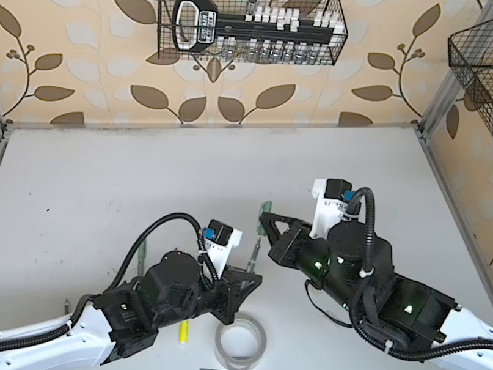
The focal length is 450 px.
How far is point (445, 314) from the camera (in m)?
0.52
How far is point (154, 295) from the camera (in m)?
0.58
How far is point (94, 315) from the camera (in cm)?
57.2
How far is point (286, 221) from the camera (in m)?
0.67
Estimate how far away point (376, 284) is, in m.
0.53
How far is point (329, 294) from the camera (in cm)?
59.2
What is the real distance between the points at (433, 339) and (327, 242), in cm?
15.1
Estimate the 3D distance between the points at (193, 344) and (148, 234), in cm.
26.8
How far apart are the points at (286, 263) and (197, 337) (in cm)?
31.9
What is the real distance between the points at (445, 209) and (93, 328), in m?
0.89
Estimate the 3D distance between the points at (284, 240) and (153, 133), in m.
0.64
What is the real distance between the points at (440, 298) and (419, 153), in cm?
73.8
